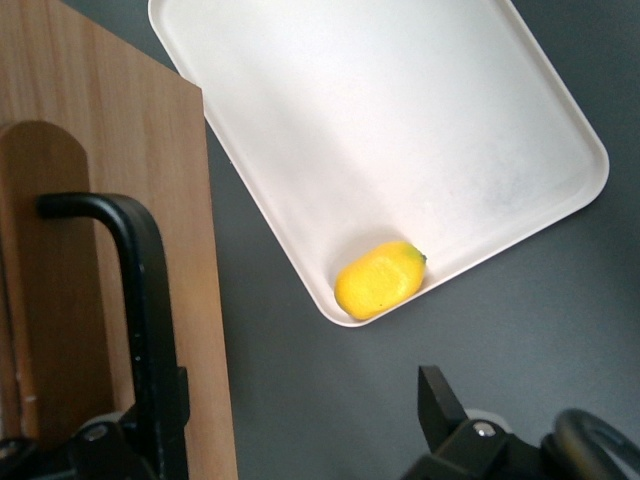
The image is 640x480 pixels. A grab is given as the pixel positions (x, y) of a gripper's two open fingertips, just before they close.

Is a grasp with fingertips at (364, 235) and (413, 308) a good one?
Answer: Yes

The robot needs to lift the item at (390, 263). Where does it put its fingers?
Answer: [[358, 242], [404, 311]]

